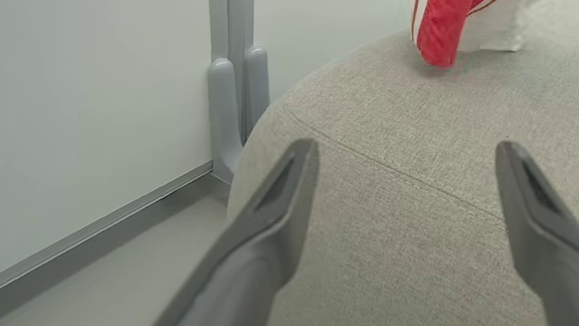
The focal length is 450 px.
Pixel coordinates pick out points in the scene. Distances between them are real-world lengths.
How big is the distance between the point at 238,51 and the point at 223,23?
0.161 feet

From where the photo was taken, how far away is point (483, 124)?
0.953 ft

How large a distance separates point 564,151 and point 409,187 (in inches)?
4.28

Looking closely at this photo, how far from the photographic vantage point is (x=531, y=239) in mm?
77

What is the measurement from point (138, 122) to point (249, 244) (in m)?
0.528

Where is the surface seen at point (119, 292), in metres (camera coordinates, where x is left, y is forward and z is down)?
(0.198, 0.597, 0.153)

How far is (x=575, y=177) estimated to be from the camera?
248mm

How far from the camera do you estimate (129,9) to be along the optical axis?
0.500 metres

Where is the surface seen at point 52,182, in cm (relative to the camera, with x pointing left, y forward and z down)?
(24.4, 52.9, 1.9)

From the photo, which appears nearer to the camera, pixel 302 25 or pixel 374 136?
pixel 374 136

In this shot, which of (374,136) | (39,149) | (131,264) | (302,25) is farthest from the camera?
(302,25)

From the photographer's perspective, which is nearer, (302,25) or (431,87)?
(431,87)

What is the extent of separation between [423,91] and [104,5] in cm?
34.0

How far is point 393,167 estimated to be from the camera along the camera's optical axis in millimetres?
286

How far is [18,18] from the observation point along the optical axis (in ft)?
1.408

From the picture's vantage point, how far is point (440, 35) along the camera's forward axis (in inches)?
12.35

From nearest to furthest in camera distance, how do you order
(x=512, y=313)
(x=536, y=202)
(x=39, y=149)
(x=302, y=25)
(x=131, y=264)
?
(x=536, y=202) < (x=512, y=313) < (x=39, y=149) < (x=131, y=264) < (x=302, y=25)

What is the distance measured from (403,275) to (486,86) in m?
0.164

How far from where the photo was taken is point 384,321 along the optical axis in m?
0.295

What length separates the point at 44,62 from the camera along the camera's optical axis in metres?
0.464

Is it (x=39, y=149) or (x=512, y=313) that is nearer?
(x=512, y=313)

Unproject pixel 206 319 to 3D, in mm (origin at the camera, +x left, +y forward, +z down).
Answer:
(12, 70, 23)

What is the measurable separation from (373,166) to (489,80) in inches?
5.29
